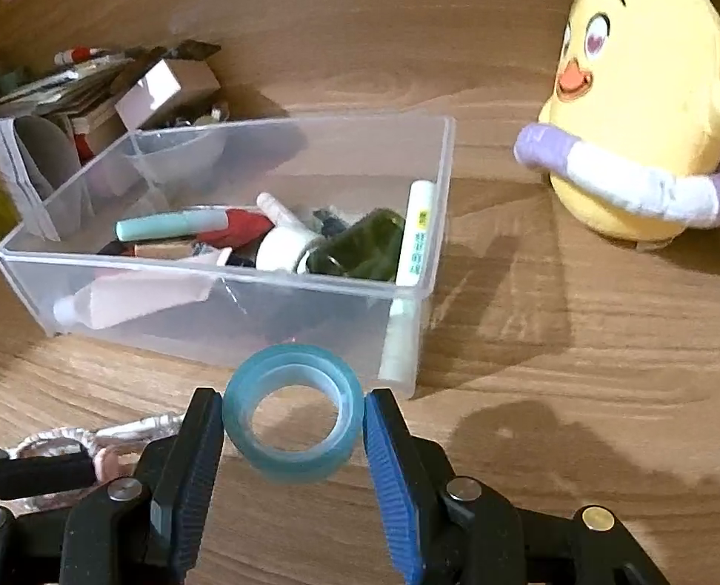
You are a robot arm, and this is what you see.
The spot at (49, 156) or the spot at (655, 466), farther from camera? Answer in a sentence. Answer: Out of the spot at (49, 156) and the spot at (655, 466), the one further from the camera is the spot at (49, 156).
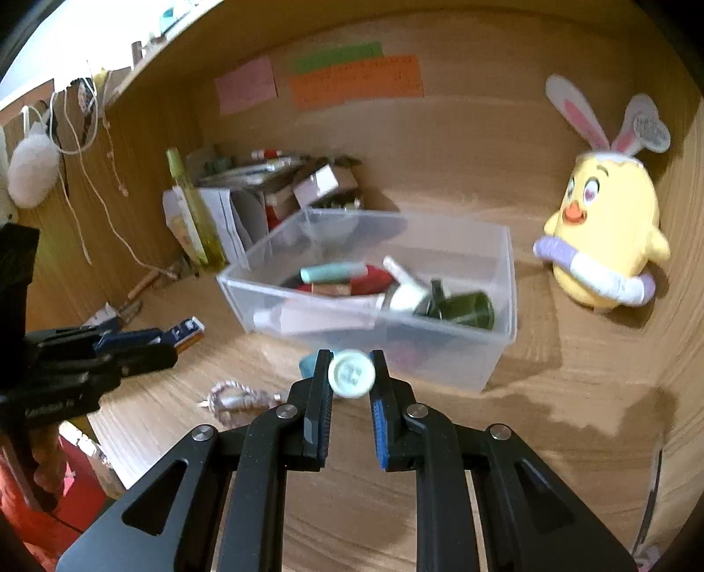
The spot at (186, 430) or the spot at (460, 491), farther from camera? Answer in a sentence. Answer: Out of the spot at (186, 430) and the spot at (460, 491), the one further from the camera is the spot at (186, 430).
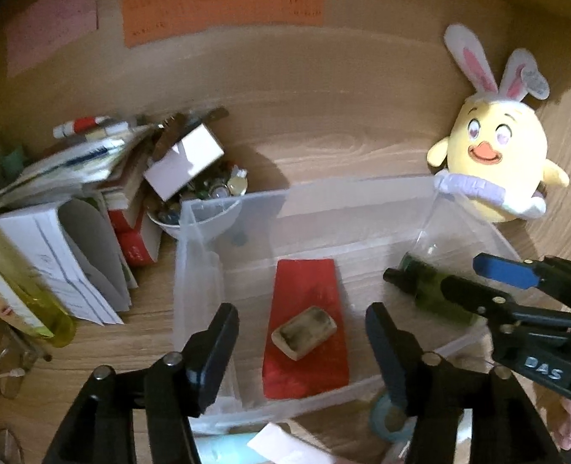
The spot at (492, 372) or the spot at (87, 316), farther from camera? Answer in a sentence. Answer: Out of the spot at (492, 372) and the spot at (87, 316), the one further from the camera is the spot at (87, 316).
